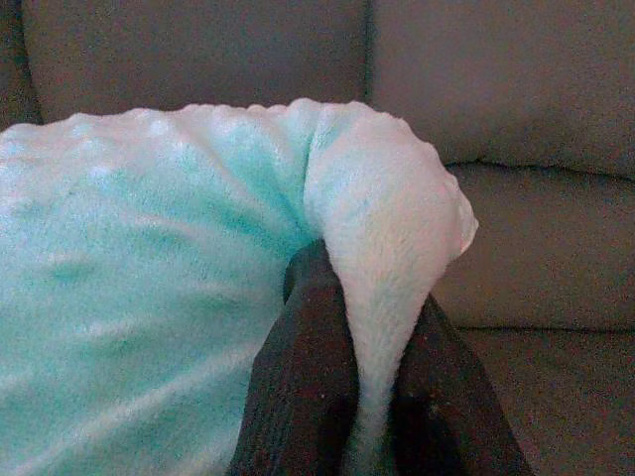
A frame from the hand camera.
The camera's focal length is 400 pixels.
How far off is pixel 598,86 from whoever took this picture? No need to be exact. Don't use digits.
Fifty-three centimetres.
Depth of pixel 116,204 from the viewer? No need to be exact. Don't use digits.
Nine centimetres.
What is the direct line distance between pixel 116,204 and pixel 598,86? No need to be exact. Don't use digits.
Sixty-four centimetres.
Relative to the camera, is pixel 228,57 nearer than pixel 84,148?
No.
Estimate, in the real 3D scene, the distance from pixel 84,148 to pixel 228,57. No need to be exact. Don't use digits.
Forty-seven centimetres.
